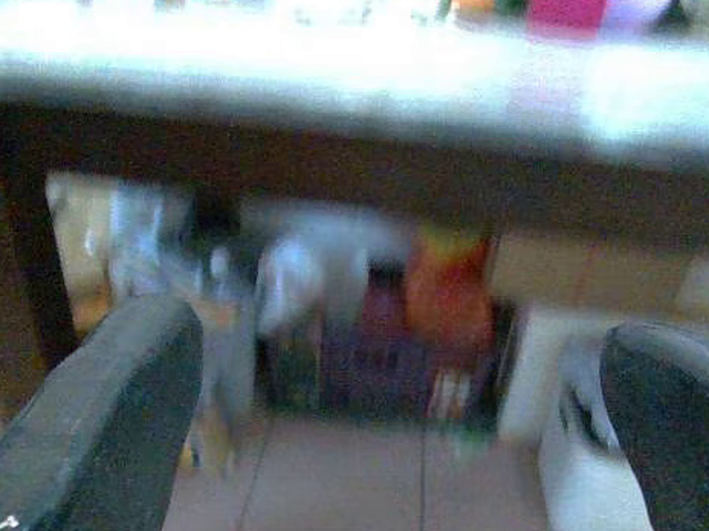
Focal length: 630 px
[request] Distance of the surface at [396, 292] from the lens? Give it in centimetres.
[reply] 108.4
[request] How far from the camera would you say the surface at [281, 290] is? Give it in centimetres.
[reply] 101.7
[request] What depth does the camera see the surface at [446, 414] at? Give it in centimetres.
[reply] 110.3
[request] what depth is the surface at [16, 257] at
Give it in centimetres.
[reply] 51.4
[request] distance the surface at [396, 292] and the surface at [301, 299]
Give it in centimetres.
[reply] 16.8
